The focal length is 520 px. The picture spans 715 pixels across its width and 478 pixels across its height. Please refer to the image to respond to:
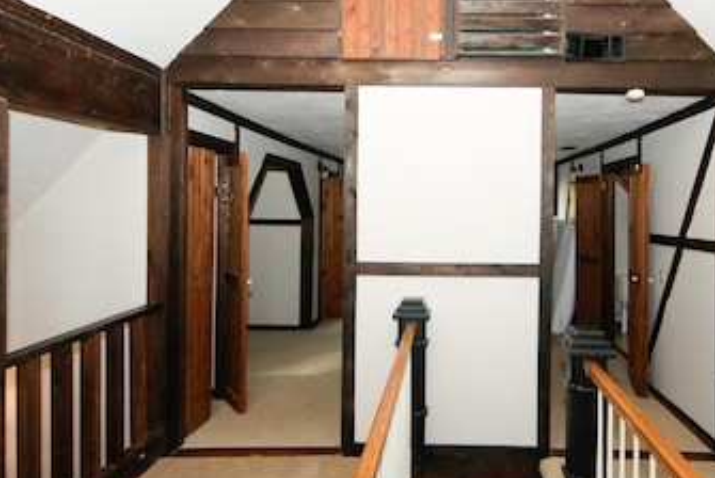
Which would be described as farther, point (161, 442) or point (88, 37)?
point (161, 442)

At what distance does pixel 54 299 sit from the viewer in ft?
12.1

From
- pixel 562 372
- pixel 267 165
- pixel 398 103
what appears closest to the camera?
pixel 398 103

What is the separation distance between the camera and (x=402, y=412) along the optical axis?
2295mm

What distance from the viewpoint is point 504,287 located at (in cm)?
324

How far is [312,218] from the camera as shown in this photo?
7461 millimetres

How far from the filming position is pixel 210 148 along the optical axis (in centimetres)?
408

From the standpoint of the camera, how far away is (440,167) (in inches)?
129

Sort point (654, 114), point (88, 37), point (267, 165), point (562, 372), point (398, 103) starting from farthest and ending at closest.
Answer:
1. point (267, 165)
2. point (562, 372)
3. point (654, 114)
4. point (398, 103)
5. point (88, 37)

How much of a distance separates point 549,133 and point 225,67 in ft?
6.73

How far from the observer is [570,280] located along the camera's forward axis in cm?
649

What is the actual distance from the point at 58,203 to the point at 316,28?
6.60 feet

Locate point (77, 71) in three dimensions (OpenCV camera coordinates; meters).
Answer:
(-1.30, -0.80, 2.69)

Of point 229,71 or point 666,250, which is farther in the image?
point 666,250

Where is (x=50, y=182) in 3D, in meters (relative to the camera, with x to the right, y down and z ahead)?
(-1.91, -0.36, 3.62)

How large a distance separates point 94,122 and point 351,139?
1.38 metres

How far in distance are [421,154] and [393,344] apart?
122 cm

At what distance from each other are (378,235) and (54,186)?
6.94 feet

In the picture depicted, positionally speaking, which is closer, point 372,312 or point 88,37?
point 88,37

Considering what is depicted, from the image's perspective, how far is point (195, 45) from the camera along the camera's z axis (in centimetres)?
340

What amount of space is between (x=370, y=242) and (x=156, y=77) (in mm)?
1646

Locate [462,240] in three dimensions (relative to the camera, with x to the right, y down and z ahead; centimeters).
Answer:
(69, 1, 327)

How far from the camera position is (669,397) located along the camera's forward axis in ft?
12.7
